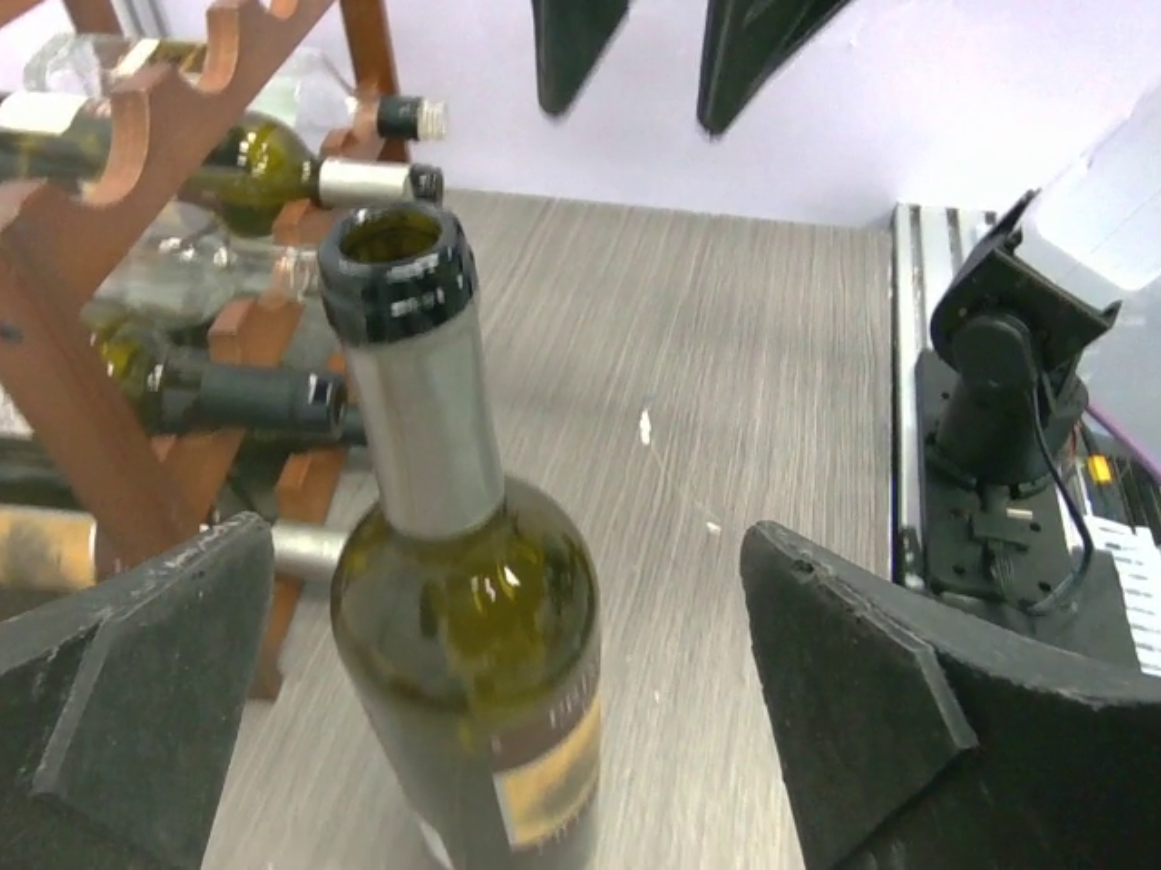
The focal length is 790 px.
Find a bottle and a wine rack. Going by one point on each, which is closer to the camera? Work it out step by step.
Bottle: at (463, 584), depth ≈ 18.6 cm
Wine rack: at (13, 249), depth ≈ 21.5 cm
Depths: 18.6 < 21.5
Answer: bottle
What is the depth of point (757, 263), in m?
0.637
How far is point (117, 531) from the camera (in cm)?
29.7
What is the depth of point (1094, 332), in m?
0.353
